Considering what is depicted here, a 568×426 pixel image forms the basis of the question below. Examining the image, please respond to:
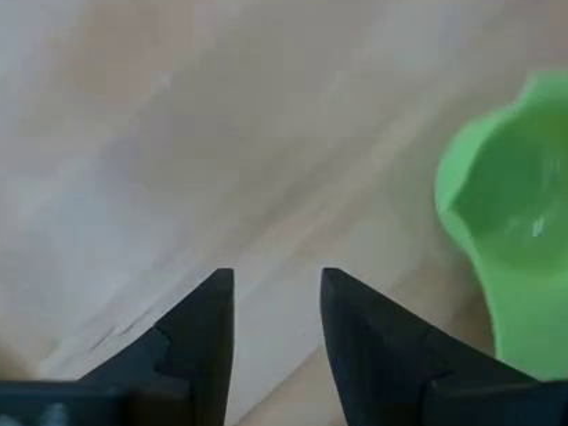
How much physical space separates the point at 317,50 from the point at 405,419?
0.14 m

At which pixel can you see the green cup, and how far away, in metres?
[545,209], 0.186 metres

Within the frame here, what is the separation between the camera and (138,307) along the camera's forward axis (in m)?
0.18

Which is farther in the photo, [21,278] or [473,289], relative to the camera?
[473,289]

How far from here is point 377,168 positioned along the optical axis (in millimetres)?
183

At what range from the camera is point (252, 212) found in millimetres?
179

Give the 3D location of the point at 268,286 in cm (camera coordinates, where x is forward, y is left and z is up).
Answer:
(18.6, 0.7, -3.1)

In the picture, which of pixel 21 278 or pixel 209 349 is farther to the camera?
pixel 21 278

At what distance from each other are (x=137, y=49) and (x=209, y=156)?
0.05 m

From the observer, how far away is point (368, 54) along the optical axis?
17.4 centimetres

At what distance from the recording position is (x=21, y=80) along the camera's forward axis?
0.517 ft

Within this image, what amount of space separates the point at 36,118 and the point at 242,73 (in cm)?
8.0

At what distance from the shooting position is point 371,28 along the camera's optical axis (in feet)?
0.56

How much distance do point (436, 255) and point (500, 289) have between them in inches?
1.34

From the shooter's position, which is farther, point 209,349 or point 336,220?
point 336,220

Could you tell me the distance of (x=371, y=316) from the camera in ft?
0.26

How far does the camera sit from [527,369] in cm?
17.6

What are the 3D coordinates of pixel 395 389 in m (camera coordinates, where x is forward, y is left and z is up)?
(0.068, -0.016, -0.026)
